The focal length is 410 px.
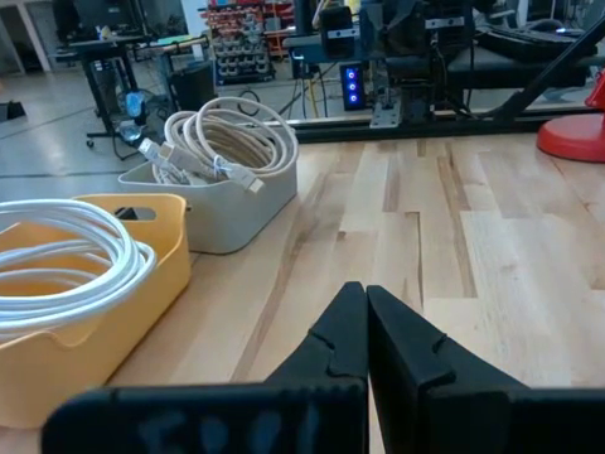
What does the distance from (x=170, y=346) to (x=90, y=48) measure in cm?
356.5

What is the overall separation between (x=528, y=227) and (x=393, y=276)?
134 millimetres

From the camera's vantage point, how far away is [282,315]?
11.97 inches

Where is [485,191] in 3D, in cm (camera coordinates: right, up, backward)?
(19.3, 3.8, -41.6)

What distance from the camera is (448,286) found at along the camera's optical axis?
0.982 feet

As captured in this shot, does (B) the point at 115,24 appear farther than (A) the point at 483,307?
Yes

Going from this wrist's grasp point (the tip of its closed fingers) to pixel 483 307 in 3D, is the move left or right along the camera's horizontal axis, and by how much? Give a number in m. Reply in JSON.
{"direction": "right", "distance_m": 0.109}

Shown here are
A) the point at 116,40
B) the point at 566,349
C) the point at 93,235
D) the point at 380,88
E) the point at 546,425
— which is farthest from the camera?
the point at 116,40

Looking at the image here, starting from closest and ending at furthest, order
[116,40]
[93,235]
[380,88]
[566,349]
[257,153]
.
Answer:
[566,349] → [93,235] → [257,153] → [380,88] → [116,40]

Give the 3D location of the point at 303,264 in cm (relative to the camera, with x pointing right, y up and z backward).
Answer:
(0.1, -3.2, -35.1)

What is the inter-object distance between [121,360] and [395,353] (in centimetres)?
27.4

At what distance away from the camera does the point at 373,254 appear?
347 mm

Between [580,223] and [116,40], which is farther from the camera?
[116,40]

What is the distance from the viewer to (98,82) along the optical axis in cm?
336.3

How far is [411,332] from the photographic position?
0.249 feet

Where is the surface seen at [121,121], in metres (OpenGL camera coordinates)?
(-1.483, 0.868, -3.477)

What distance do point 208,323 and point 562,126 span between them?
548 mm

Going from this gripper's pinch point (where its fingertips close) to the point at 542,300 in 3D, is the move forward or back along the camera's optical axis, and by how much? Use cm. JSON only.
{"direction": "forward", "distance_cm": 16.4}

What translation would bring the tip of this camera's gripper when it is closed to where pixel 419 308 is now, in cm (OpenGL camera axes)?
(6.5, -3.7, -17.5)

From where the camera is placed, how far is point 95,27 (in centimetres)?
328.6

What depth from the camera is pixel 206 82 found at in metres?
3.508

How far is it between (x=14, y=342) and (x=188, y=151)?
0.228 m

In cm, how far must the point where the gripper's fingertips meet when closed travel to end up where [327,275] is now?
22.4

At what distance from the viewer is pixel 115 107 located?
11.491 ft

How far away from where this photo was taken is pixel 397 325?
7.9cm

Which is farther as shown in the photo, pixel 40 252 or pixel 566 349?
pixel 40 252

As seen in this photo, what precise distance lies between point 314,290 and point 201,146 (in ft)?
0.645
